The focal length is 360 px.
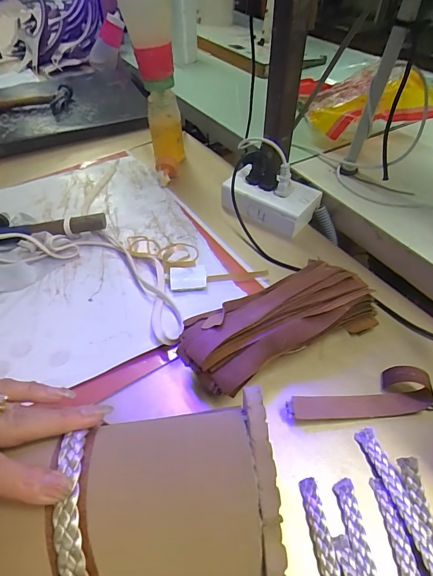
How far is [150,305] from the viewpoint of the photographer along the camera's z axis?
0.396 m

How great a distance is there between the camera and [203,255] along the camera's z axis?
17.61 inches

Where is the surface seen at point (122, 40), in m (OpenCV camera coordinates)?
(-0.246, -0.645, 0.925)

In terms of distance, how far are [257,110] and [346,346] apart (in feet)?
2.203

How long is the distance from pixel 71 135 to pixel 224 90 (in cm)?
42.7

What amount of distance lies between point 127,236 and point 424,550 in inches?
16.82

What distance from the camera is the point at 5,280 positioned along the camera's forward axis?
415 millimetres

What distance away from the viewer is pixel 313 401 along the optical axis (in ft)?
1.007

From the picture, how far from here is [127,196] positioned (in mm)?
533

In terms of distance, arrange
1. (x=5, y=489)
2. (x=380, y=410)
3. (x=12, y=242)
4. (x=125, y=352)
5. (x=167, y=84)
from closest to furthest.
(x=5, y=489), (x=380, y=410), (x=125, y=352), (x=12, y=242), (x=167, y=84)

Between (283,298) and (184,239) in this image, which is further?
(184,239)

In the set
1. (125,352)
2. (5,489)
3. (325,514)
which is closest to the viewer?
(5,489)

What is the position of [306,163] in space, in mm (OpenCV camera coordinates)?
(137, -189, 541)

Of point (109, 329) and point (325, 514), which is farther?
point (109, 329)

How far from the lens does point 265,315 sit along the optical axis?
0.319 m

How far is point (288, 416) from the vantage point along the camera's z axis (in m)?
0.309

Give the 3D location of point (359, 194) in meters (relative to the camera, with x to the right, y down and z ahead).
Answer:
(0.192, -0.125, 0.478)

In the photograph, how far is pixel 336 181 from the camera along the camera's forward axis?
505 millimetres

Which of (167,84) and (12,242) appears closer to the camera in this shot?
(12,242)

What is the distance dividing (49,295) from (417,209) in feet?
1.512

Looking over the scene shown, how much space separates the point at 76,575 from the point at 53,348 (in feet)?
0.744

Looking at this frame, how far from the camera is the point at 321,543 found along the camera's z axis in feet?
0.803

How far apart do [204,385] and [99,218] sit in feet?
0.890
